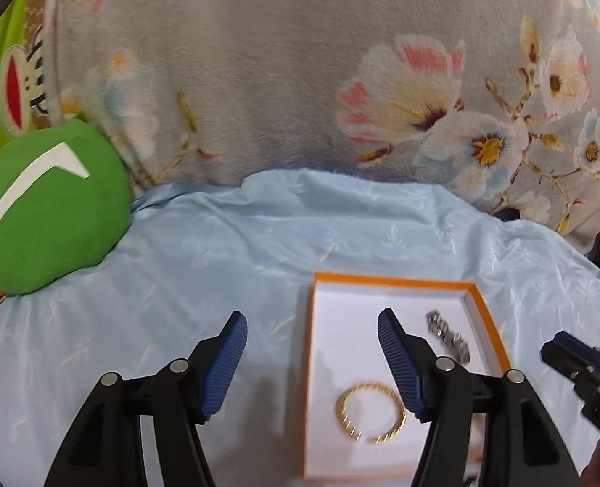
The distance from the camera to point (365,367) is 8.6 inches.
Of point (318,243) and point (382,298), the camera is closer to point (382,298).
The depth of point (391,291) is 11.0 inches.
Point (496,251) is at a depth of 12.6 inches.
